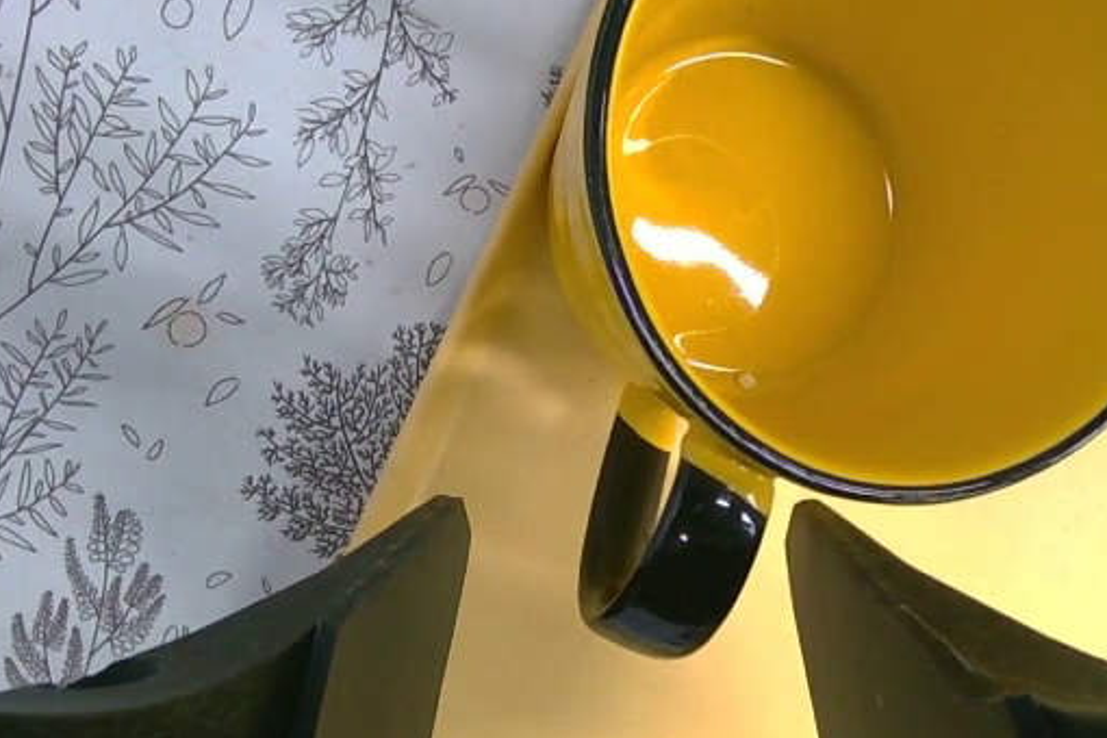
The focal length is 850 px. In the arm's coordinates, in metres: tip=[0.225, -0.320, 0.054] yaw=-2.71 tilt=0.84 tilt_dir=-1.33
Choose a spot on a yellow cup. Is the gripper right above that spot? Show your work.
Yellow cup: at (888, 192)
Going straight down, the gripper lands at: (623, 516)
Gap right in the picture ~ 0.058 m
Gap up in the picture ~ 0.064 m
Picture right, in the arm's axes = (cos(yaw), sin(yaw)) = (cos(-2.71), sin(-2.71)) = (-0.908, -0.418)
Picture up, in the arm's axes = (-sin(yaw), cos(yaw)) = (0.418, -0.908)
Move = gap right * picture right + gap up * picture up = 0.058 * (-0.908, -0.418) + 0.064 * (0.418, -0.908) = (-0.026, -0.082) m
New position = tip + move = (0.225, -0.320) + (-0.026, -0.082) = (0.199, -0.402) m
Length of the move = sqrt((-0.026)**2 + (-0.082)**2) = 0.086 m
Lined up (within 0.02 m)? 0.086 >= 0.02, so no
